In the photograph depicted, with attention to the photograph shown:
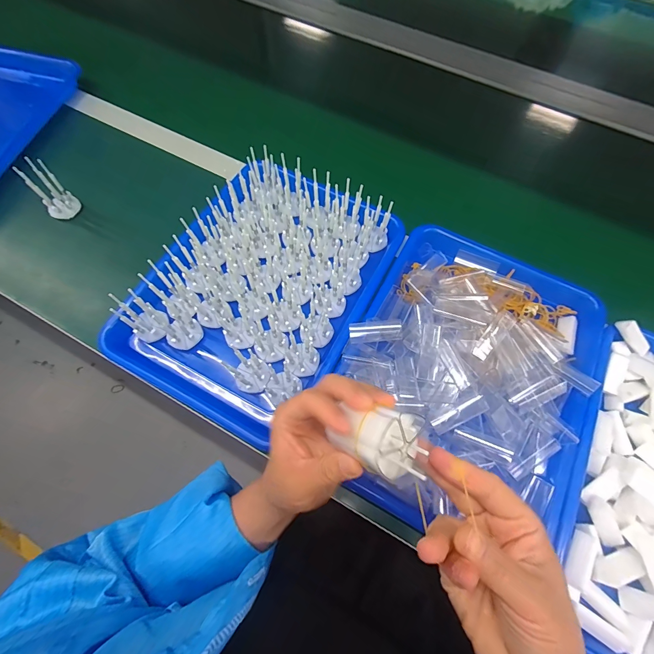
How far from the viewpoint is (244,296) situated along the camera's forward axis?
39.4 cm

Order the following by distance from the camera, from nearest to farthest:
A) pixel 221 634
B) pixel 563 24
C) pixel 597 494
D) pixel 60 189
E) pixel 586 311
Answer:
pixel 221 634 → pixel 597 494 → pixel 586 311 → pixel 60 189 → pixel 563 24

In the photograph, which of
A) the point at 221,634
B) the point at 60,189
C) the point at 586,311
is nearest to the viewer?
the point at 221,634

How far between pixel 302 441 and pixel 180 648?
136 mm

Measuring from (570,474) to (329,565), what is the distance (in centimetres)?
26.5

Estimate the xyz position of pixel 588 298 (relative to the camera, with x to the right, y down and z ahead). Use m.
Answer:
(0.312, -0.034, 0.393)

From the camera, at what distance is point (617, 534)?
1.015ft

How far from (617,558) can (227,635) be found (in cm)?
33.7

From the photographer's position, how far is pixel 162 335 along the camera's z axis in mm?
389

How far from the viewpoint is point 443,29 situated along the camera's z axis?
1374mm

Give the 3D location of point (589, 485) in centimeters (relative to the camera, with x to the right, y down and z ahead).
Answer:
(25.7, 15.5, 32.3)

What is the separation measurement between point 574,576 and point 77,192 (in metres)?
0.71

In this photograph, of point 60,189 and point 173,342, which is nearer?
point 173,342

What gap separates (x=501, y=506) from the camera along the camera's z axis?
0.652ft

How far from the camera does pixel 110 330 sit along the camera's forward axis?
37.3 centimetres

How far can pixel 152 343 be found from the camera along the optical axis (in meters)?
0.39

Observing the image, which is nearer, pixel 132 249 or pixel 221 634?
pixel 221 634

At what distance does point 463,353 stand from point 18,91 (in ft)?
3.30

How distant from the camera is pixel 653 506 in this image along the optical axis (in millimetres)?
307

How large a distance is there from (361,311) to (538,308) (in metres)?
0.22

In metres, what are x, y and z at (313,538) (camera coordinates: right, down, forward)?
(-0.016, 0.252, 0.394)

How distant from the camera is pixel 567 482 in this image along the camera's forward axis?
31.9 centimetres

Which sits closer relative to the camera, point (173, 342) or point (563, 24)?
point (173, 342)
